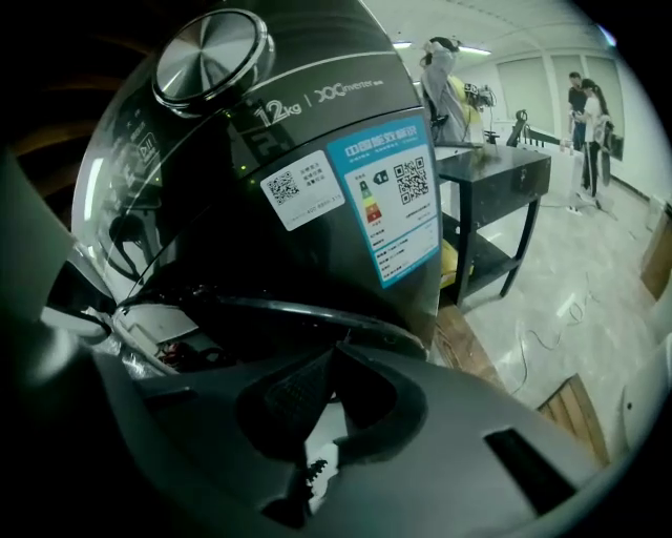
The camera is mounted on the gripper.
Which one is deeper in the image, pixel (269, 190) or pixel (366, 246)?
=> pixel (366, 246)
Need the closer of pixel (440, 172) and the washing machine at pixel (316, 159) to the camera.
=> the washing machine at pixel (316, 159)
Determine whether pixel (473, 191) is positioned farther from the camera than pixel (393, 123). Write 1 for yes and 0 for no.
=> 1
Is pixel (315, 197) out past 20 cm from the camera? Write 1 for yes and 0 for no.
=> 0
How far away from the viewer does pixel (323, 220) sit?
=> about 9.0 cm
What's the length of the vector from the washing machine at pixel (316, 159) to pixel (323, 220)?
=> about 3.4 cm
